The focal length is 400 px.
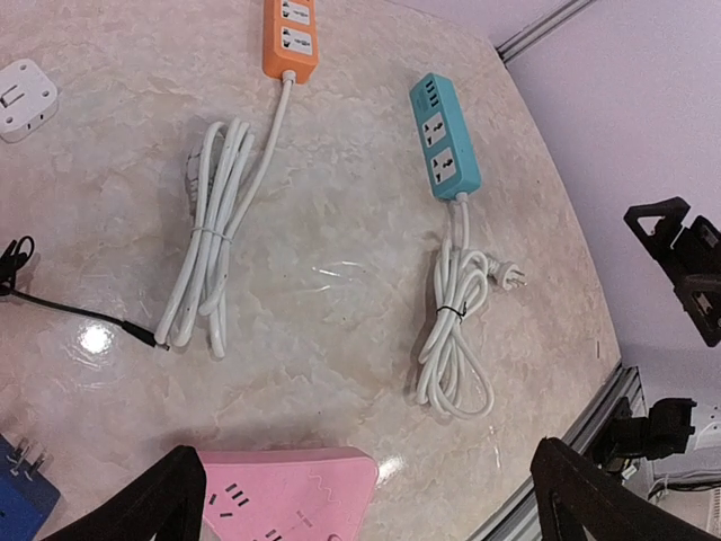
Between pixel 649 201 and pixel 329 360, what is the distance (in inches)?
26.43

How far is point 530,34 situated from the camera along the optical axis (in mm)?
699

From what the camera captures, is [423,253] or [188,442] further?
[423,253]

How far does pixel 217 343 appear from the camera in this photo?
0.242 metres

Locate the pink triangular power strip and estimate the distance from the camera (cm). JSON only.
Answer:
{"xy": [287, 494], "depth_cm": 22.3}

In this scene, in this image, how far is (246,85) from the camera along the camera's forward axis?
13.43 inches

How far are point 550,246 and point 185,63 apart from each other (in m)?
0.547

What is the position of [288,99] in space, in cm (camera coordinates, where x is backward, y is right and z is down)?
(-36.4, -7.2, -16.9)

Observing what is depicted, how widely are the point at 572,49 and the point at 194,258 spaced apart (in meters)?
0.819

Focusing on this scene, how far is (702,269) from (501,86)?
530mm

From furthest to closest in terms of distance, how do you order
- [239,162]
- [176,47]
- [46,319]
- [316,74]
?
[316,74] > [176,47] > [239,162] > [46,319]

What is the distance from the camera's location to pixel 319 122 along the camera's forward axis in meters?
0.377

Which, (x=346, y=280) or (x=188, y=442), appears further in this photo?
(x=346, y=280)

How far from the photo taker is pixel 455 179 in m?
0.412

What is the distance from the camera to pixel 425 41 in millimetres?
550

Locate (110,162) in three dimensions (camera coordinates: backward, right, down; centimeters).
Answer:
(-25.3, -19.0, -8.2)

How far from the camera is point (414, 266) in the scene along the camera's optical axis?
1.288ft

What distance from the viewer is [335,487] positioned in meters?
0.237
